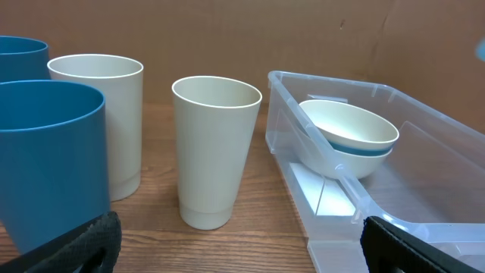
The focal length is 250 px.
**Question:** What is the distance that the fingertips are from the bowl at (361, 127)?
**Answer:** 17.5 in in a straight line.

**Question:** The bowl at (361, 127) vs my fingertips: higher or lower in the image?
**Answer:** In the image, the bowl at (361, 127) appears higher than the fingertips.

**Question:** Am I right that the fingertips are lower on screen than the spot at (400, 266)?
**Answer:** No.

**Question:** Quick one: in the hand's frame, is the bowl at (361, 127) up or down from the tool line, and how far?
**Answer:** It's 4.7 in down.

